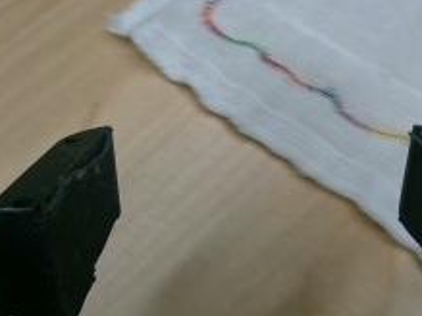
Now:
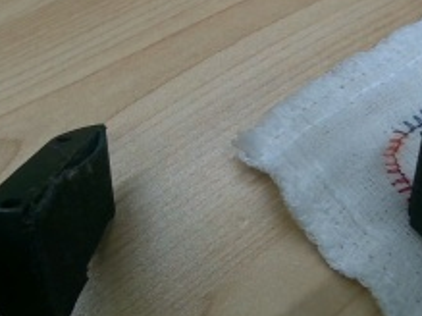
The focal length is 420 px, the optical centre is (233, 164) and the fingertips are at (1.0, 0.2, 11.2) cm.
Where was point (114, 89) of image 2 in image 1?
[30, 8]
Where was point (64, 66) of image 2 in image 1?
out of view
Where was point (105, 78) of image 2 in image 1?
[22, 2]
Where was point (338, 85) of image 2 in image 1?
out of view
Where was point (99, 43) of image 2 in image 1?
out of view
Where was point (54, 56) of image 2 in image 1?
out of view
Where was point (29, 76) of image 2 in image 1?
out of view
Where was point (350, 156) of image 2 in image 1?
[179, 19]
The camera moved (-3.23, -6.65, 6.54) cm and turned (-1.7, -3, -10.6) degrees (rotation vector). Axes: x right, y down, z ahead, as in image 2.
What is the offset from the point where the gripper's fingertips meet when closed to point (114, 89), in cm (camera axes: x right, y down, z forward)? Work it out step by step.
In image 1: (30, 8)
Lens distortion: small
Corrected for the turn = (30, 8) rotated by (1.7, 3, 10.6) degrees = (87, -35)
Shift in y = -35 − 89 = -124 px
Pixels from centre = -35 − 164 = -199 px
Depth = (focal length × move down − pixels from centre × move ahead) / shift = (420 × (-6.65) − (-199) × 6.54) / (-124) = (-2793 − (-1301.46)) / (-124) = -1491.54 / (-124) = 12.0 cm
Right of the camera = (x − centre x) × depth / focal length = (114 − 233) × 12.0 / 420 = -3.4 cm
Down from the camera = (y − centre y) × depth / focal length = (89 − 164) × 12.0 / 420 = -2.1 cm
From the fingertips = (right, down, depth) − fingertips = (-3.4, -2.1, 12.0) − (1.0, 0.2, 11.2) = (-4.4, -2.3, 0.8) cm
Between the fingers? no
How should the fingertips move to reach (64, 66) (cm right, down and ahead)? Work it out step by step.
In image 1: out of view, so can't triangulate
Depth ≈ 12.0 cm
Right of the camera = (x − centre x) × depth / focal length = (64 − 233) × 12.0 / 420 = -4.8 cm
Down from the camera = (y − centre y) × depth / focal length = (66 − 164) × 12.0 / 420 = -2.8 cm
From the fingertips = (right, down, depth) − fingertips = (-4.8, -2.8, 12.0) − (1.0, 0.2, 11.2) = (-5.8, -3.0, 0.8) cm
Between the fingers? no
